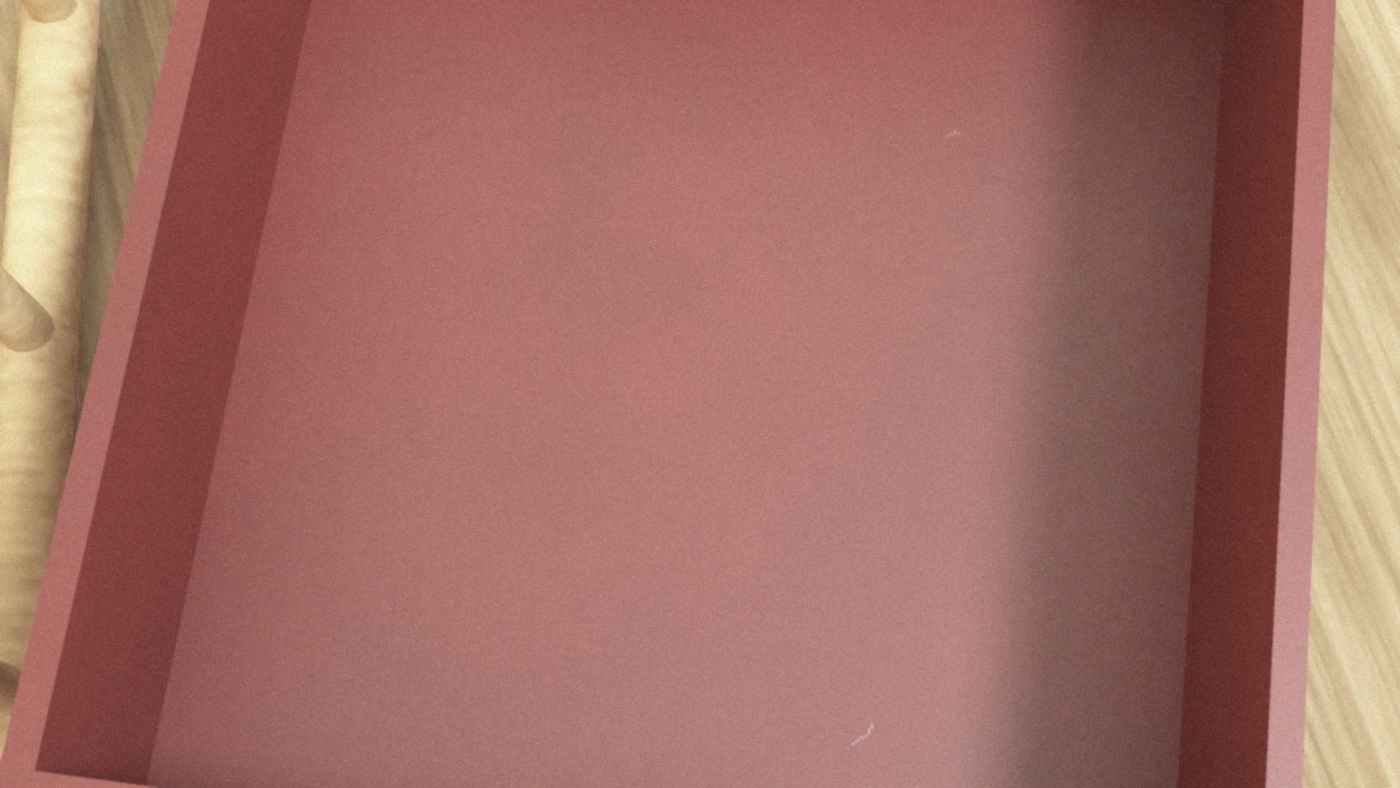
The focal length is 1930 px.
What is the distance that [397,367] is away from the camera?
0.904ft

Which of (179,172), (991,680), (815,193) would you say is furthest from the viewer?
(815,193)

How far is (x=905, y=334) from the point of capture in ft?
0.908

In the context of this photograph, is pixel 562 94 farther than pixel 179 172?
Yes

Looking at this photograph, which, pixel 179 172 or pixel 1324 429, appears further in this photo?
pixel 1324 429

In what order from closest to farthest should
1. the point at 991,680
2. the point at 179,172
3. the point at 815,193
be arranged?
the point at 179,172 < the point at 991,680 < the point at 815,193

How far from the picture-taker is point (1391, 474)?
0.274 meters

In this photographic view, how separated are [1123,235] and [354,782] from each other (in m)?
0.133

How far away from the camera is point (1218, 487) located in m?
0.256

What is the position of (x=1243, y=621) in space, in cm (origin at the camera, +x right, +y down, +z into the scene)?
(6.6, 2.8, 23.5)

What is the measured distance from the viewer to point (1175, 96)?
0.287 m

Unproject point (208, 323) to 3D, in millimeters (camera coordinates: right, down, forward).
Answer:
(-66, -10, 261)

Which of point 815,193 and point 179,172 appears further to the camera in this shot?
point 815,193

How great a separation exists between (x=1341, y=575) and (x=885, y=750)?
2.72 inches

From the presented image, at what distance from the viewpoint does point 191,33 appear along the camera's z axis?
0.796 feet

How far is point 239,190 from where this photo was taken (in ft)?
0.877

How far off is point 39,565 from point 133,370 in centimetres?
4.2

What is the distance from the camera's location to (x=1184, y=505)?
269mm

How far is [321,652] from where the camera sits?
26.4cm

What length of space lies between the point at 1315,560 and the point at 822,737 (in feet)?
0.243

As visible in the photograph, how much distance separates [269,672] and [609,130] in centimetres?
9.2

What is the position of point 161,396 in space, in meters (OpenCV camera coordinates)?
(-0.068, 0.000, 0.245)

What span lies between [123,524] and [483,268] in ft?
0.222
